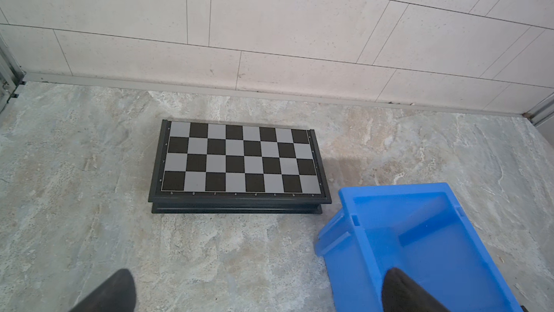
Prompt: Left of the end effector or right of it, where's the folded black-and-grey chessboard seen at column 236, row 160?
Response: left

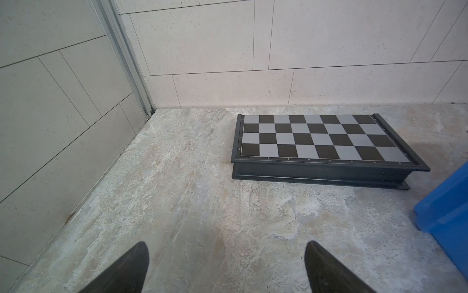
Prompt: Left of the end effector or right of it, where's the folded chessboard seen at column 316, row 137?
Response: right

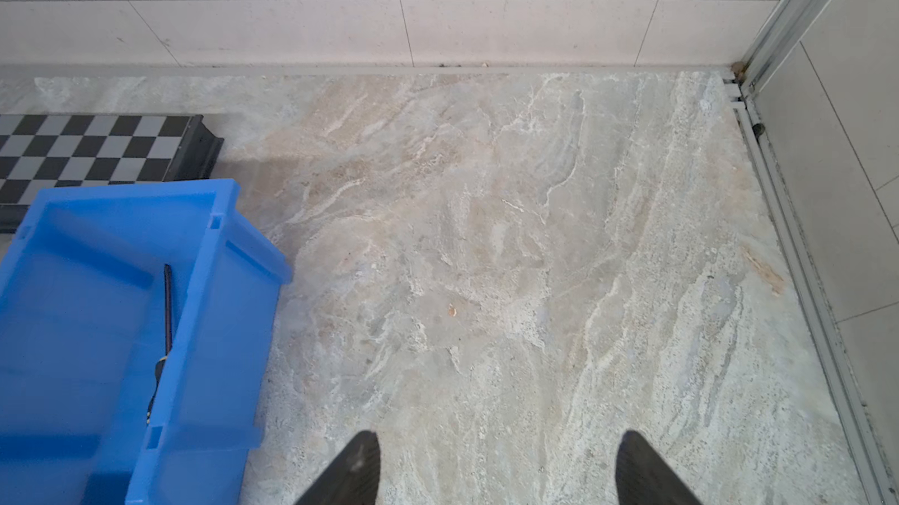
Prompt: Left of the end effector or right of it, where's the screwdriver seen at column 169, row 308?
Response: left

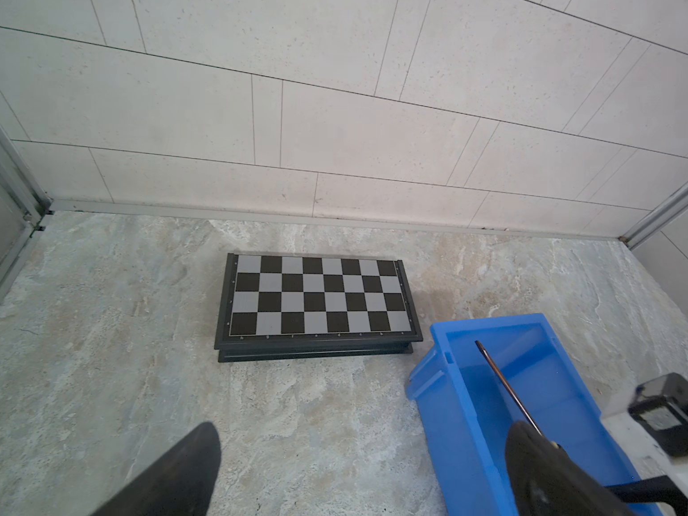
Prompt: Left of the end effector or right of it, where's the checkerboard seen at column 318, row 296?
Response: left

